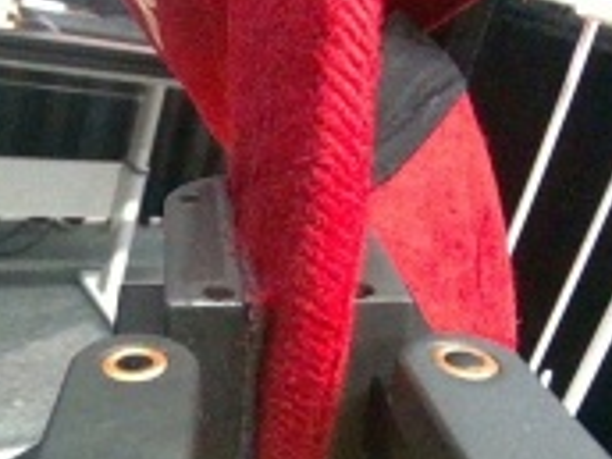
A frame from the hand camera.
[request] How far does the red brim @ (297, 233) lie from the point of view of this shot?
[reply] 7.9 cm.
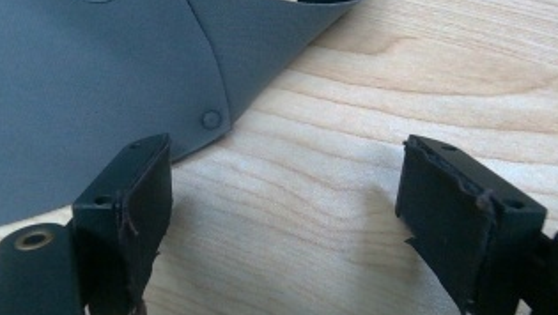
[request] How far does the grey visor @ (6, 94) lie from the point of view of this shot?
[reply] 9.5 cm.
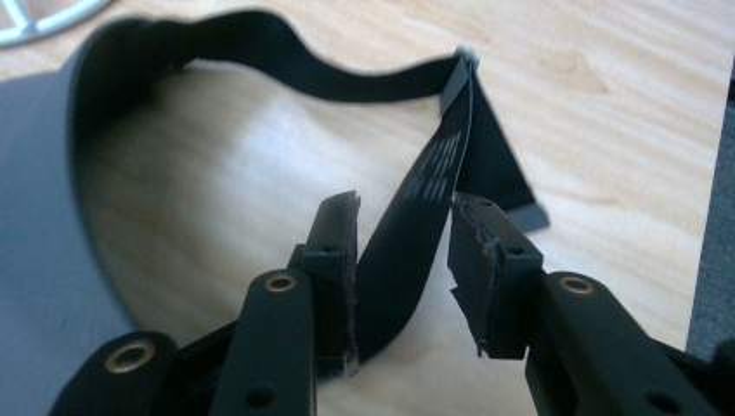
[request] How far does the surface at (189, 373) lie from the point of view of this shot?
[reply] 6.1 cm.
